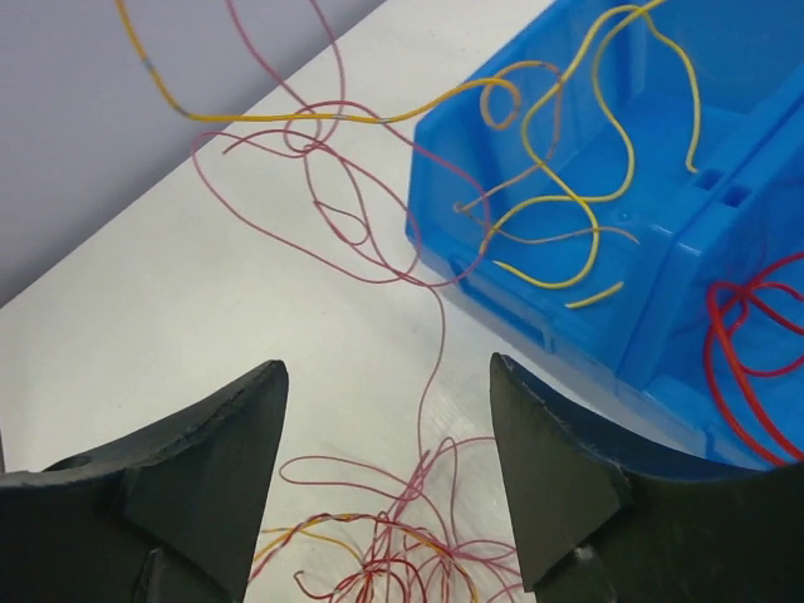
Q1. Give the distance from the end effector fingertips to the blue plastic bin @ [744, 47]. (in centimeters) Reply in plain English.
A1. Approximately 31.6 cm.

